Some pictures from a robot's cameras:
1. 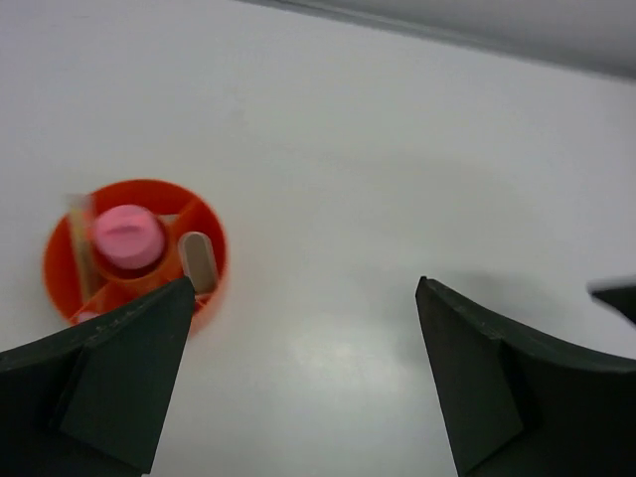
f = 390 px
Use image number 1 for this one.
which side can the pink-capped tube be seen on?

Left

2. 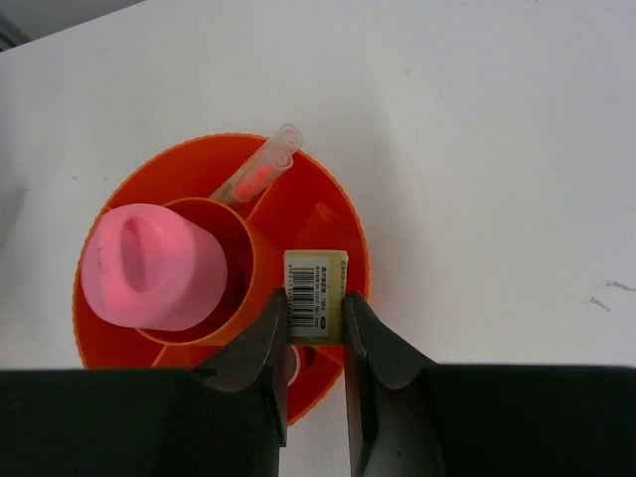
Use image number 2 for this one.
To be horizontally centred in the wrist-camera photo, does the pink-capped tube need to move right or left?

Right

